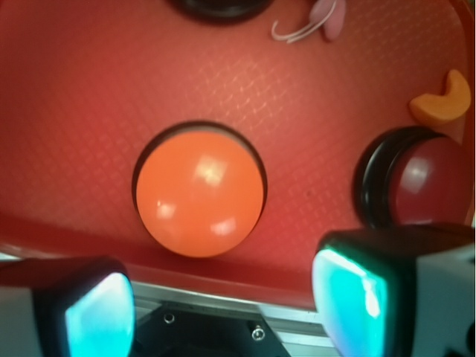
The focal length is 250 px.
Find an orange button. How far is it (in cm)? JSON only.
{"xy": [201, 186], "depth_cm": 13.5}
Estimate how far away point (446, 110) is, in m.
0.163
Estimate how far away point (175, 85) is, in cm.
15.9
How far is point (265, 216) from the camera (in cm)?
17.4
